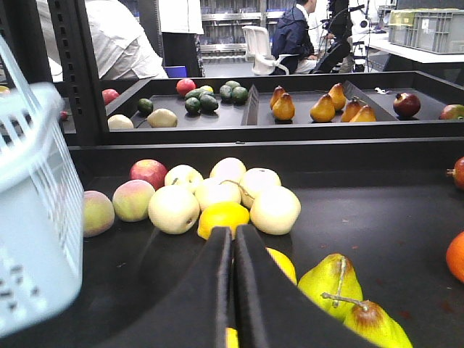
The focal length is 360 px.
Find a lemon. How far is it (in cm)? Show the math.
Position in the image: (229, 214)
Edges: (199, 221), (249, 218)
Apparent span = √((249 - 199)² + (221 - 218)²) = 50 px
Physical span ≈ 8.2 cm
Distance = focal length × physical span / apparent span = 360 × 8.2 / 50 = 59.0 cm
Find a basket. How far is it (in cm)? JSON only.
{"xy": [51, 275], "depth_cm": 31.2}
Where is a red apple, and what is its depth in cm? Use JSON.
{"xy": [150, 170], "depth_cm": 72.6}
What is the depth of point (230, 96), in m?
1.45
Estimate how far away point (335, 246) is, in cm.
57.5
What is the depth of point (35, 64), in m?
0.84
